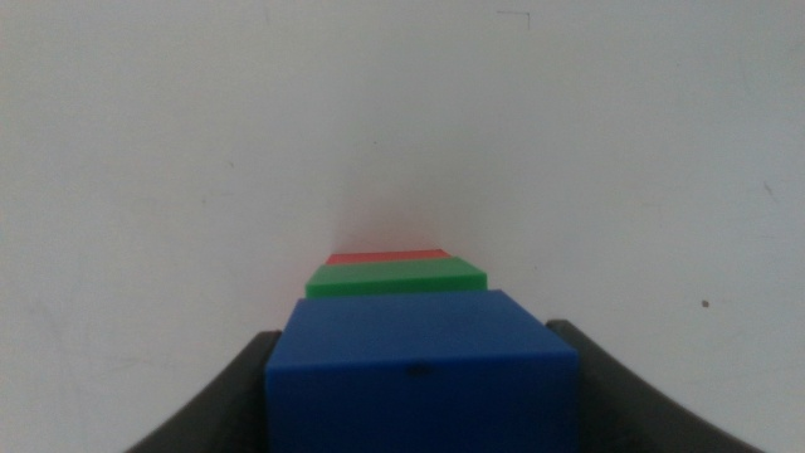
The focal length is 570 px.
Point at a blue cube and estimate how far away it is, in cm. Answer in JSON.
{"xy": [429, 371], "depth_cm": 9.8}
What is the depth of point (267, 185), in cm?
24.9
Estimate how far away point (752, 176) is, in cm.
26.3
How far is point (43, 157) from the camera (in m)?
0.24
